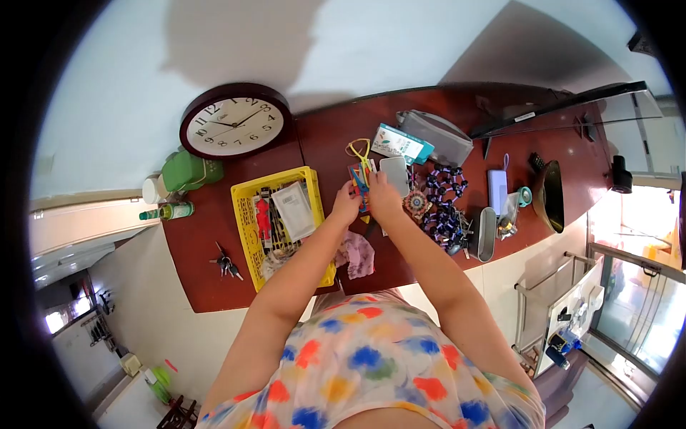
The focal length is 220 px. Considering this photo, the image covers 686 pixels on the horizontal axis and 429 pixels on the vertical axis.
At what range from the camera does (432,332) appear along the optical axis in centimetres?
28.9

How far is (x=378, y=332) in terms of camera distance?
0.285m

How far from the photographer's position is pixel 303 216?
57.8 cm

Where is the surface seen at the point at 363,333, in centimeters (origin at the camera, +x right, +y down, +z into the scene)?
(0.1, 15.9, 28.2)

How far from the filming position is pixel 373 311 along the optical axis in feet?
1.152

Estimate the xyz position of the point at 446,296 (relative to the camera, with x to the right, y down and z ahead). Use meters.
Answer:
(0.151, 0.136, 0.362)

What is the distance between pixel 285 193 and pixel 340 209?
0.198m

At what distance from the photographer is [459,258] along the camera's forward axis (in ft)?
2.114

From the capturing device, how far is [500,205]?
0.598 metres

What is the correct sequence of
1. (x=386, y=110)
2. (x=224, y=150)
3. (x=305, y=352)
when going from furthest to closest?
(x=386, y=110) > (x=224, y=150) > (x=305, y=352)

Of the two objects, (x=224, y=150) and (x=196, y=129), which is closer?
(x=196, y=129)

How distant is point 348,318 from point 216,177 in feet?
1.824

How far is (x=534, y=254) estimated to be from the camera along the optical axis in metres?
1.418

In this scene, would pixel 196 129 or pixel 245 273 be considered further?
pixel 245 273

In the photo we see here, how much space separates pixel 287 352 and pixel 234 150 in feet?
1.774

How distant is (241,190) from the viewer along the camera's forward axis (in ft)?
1.642

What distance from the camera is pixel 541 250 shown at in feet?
4.890

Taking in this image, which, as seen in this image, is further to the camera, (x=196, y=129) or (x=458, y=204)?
(x=458, y=204)

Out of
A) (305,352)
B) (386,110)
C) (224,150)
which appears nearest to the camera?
(305,352)

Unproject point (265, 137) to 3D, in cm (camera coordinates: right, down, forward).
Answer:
(-27.4, -23.5, 53.9)

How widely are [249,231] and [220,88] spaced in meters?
0.384

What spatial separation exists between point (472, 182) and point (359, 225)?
37.3cm

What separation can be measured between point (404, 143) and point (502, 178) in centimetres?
35.3
